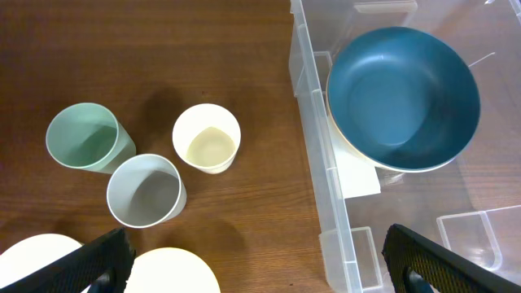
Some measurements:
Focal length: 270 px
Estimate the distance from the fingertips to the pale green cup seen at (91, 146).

0.344 metres

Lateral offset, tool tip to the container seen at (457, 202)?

right: 0.285 metres

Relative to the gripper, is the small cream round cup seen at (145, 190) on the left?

yes

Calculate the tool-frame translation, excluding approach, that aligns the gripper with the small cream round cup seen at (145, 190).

left: 0.152 metres; down: 0.130 metres

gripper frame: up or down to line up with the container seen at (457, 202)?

down

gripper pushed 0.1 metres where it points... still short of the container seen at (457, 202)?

yes

